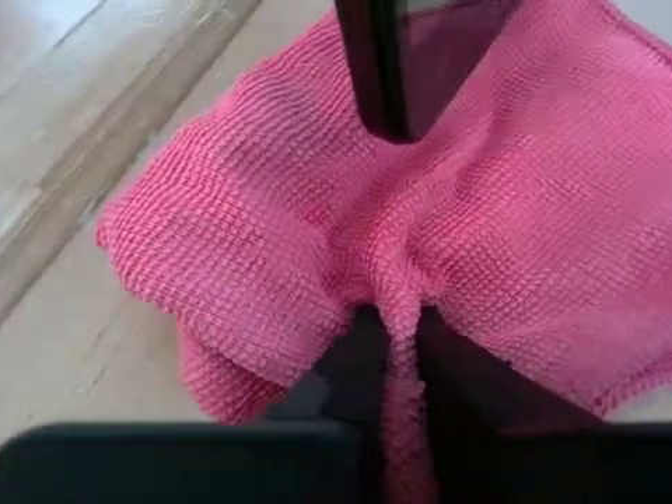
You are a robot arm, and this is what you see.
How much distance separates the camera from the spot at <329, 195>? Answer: 0.113 meters or so.
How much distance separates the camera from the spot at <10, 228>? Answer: 0.135 meters or so.
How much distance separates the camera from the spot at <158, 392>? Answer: 0.112 meters or so.
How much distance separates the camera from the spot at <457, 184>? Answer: 0.114 meters or so.
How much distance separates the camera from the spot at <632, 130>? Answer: 0.121 meters or so.
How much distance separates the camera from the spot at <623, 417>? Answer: 0.100 meters or so.
